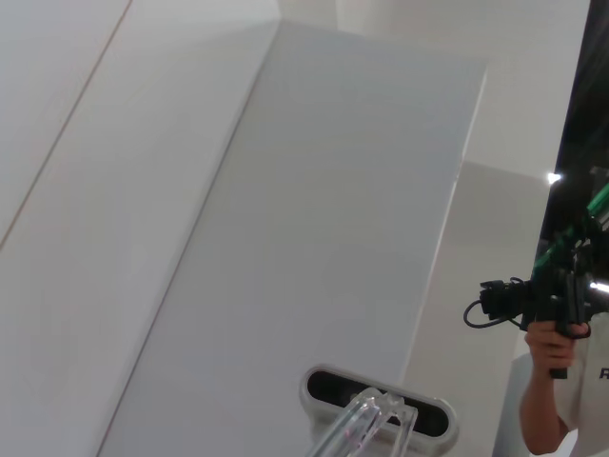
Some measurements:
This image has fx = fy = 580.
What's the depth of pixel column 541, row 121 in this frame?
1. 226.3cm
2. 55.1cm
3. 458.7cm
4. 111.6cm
1

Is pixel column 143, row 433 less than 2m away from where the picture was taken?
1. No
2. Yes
2

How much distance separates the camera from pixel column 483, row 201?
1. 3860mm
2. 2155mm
2

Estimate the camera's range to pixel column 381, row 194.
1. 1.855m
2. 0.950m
2

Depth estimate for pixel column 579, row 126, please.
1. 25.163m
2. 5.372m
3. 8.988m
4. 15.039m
2

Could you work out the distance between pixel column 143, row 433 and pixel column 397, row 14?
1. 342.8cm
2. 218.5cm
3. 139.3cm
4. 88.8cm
2

